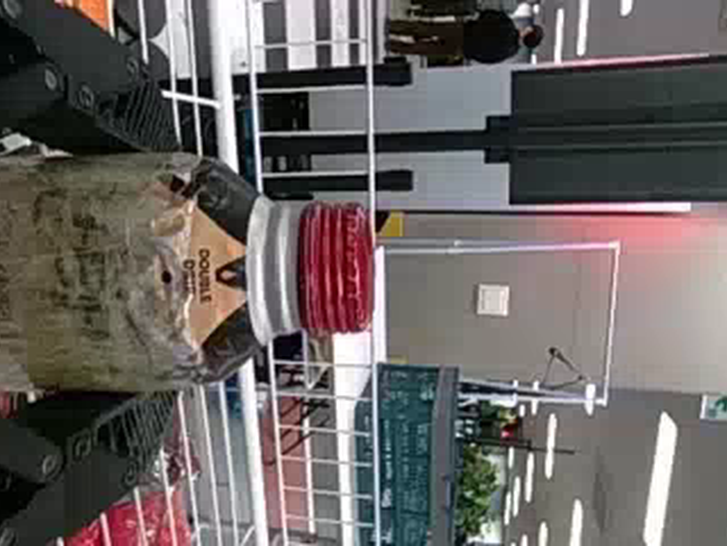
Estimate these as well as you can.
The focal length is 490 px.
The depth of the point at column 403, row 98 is 76.6 in.
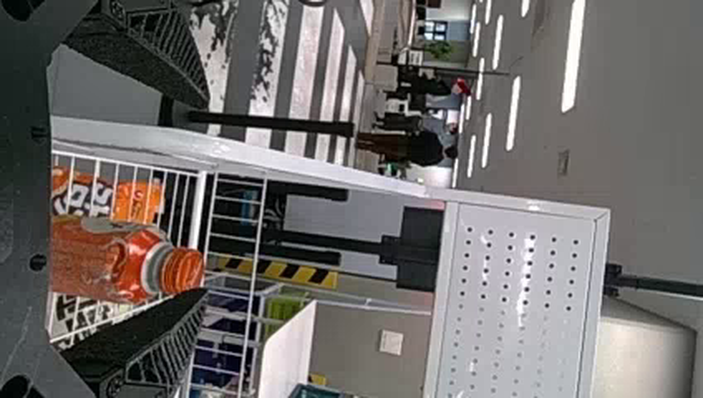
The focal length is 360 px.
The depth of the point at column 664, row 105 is 93.7 in.
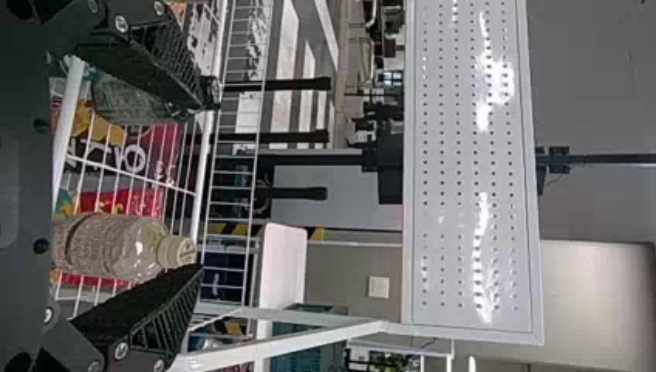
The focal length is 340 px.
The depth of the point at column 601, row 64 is 100.4 in.
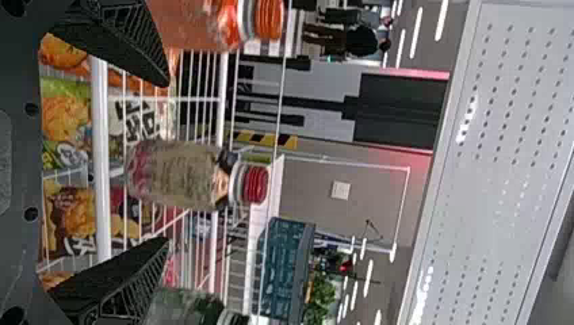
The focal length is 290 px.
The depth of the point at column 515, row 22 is 15.0 in.
